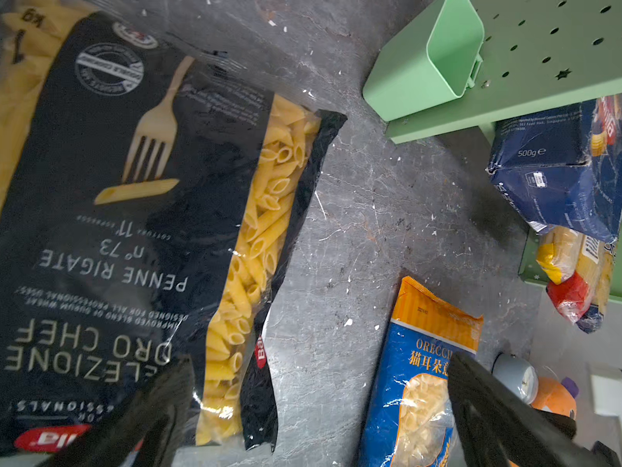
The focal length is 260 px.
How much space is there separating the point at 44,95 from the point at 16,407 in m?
0.141

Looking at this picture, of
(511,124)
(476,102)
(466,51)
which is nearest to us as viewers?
(511,124)

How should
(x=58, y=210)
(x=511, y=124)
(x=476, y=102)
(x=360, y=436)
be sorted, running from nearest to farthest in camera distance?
(x=58, y=210) → (x=511, y=124) → (x=476, y=102) → (x=360, y=436)

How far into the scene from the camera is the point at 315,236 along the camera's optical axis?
0.297 m

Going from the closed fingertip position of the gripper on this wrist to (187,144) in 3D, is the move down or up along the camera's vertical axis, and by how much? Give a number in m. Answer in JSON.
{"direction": "up", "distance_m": 0.094}

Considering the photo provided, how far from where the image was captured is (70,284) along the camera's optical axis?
0.435 feet

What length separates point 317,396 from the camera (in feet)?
1.038

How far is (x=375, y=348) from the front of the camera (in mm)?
361

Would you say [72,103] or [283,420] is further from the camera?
[283,420]

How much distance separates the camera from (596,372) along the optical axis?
0.201 metres

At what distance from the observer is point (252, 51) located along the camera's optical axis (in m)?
0.245

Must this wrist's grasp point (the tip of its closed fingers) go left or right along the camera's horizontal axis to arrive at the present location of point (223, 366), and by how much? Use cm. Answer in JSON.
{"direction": "left", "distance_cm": 5.9}

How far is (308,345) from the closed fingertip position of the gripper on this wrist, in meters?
0.220

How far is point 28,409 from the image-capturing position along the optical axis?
136 mm

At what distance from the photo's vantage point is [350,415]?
0.346 meters

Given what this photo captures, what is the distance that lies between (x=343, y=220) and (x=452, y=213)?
0.757 feet

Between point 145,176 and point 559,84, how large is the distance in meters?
0.291

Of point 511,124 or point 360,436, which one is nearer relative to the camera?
point 511,124

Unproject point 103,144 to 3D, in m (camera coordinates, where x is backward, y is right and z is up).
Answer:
(-0.136, -0.105, 0.043)

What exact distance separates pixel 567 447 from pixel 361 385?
330mm

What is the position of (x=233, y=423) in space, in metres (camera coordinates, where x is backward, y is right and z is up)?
(-0.184, -0.051, -0.119)

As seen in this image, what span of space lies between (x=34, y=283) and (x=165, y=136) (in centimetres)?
8.9

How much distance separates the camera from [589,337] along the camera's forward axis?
1.971ft

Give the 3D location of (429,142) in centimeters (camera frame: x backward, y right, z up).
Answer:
(-38.5, 18.2, 13.0)

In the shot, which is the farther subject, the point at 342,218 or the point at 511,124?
the point at 342,218

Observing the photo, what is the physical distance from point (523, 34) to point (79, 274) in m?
0.380

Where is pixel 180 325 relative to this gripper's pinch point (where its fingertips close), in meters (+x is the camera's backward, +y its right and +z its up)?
(-0.052, -0.074, 0.000)
